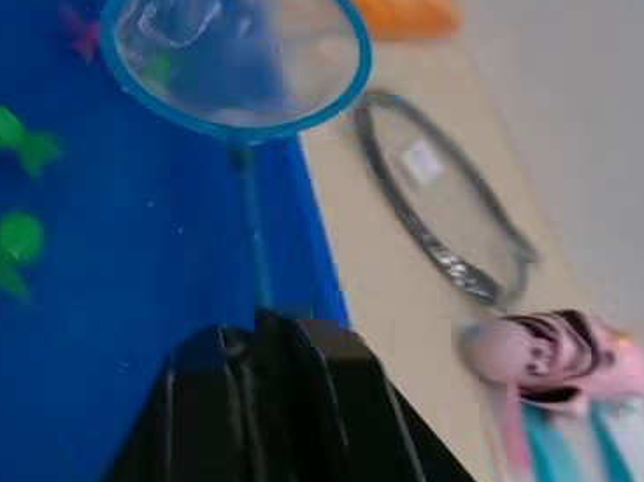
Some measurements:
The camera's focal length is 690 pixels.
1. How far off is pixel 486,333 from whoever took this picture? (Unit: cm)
46.9
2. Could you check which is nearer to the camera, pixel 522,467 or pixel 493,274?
pixel 522,467
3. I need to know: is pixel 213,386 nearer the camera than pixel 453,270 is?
Yes.
